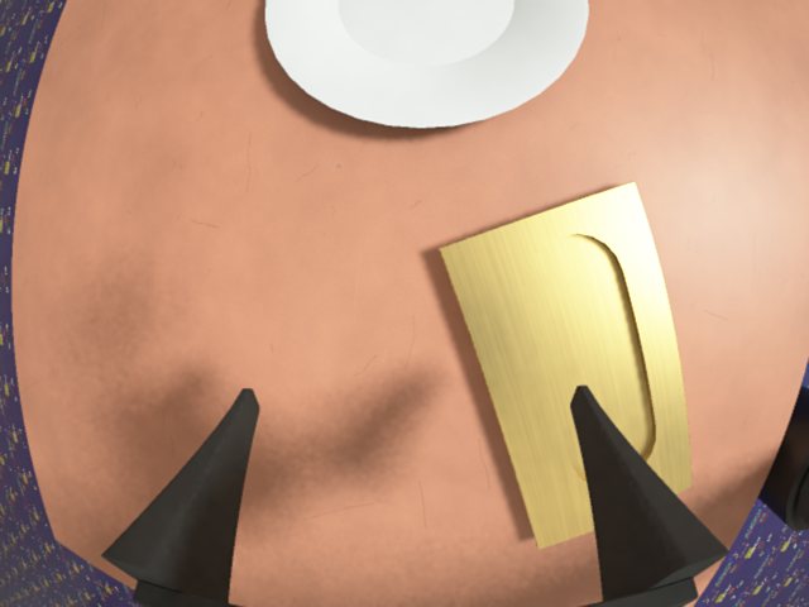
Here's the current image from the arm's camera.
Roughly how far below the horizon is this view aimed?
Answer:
Approximately 80 deg
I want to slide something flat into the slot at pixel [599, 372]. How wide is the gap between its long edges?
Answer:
Approximately 1.8 in
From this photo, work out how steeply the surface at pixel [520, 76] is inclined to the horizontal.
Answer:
Approximately 15 deg
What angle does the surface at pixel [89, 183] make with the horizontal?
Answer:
Approximately 0 deg
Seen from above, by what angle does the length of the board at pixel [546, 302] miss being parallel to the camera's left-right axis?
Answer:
Approximately 70 deg
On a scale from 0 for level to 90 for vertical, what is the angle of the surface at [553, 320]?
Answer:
Approximately 0 deg
